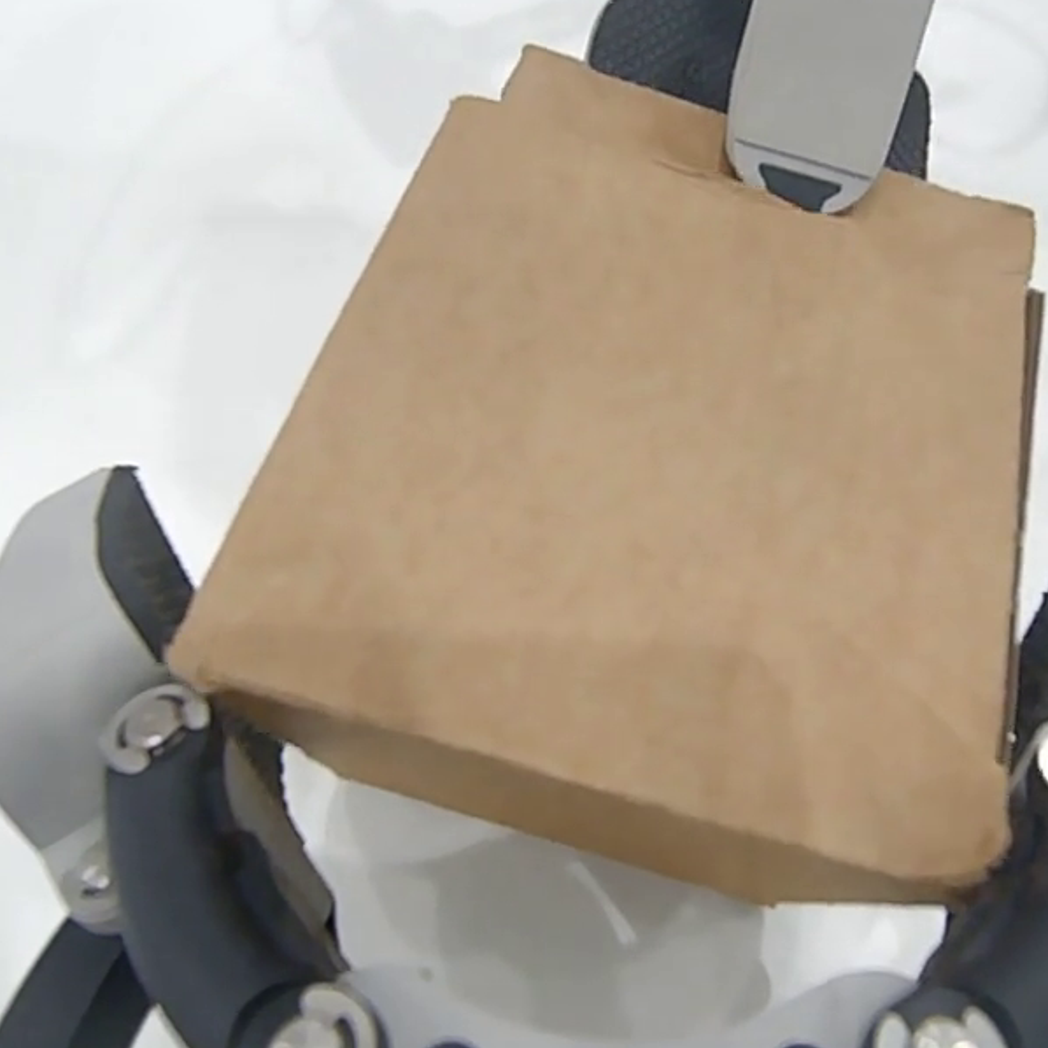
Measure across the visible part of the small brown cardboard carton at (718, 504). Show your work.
Real size ≈ 7.9 cm
Endpoints: (313, 370), (1013, 602)
Apparent size = √((1013 - 313)² + (602 - 370)²) = 737 px
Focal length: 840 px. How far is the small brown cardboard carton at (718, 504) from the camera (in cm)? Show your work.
Distance from the camera = focal length × real size / apparent size = 840 × 7.9 / 737 = 9.0 cm
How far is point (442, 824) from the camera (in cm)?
14.6
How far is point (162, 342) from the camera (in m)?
0.179
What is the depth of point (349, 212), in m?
0.200
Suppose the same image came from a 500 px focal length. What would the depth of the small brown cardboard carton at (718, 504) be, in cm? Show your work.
Distance from the camera = focal length × real size / apparent size = 500 × 7.9 / 737 = 5.4 cm
